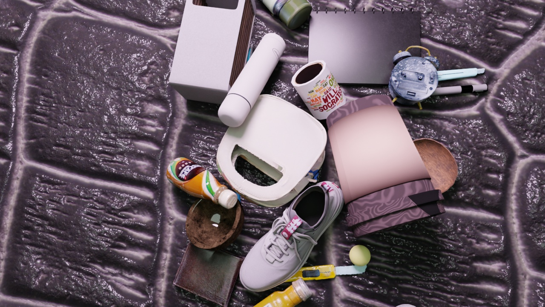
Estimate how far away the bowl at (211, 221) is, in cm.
76.9
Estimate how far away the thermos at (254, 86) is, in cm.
75.6
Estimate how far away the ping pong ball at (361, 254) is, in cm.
75.1
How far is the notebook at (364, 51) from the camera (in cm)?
82.4
